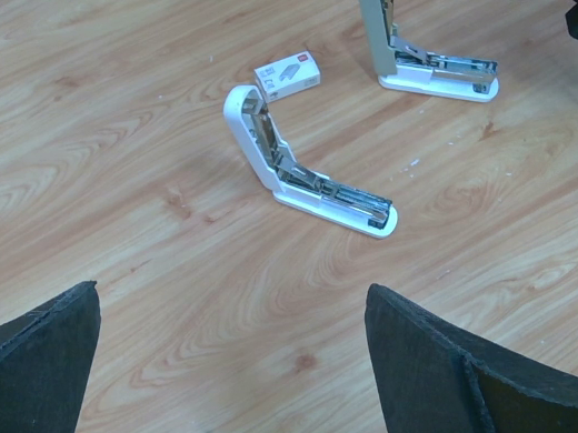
- nearest fingertip candidate the white stapler at pixel <304, 188> vs the small white box at pixel <290, 74>: white stapler
